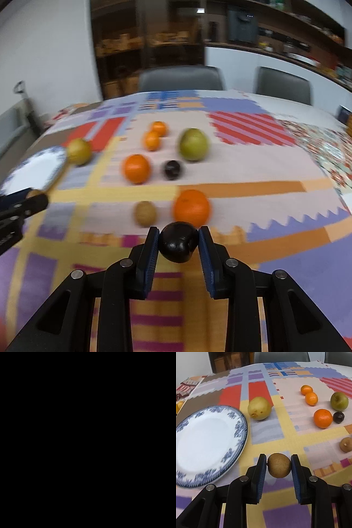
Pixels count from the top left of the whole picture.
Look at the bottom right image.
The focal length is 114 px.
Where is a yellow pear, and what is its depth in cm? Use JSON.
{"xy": [259, 410], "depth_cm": 21.1}
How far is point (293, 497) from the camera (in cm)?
13.5
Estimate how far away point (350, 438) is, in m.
0.172
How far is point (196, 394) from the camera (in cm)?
35.8
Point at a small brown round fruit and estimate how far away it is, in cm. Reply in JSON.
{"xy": [279, 465], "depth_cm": 10.6}
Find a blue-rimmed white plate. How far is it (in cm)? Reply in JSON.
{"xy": [187, 475], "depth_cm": 13.6}
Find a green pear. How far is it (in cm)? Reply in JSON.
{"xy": [339, 401], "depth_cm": 23.7}
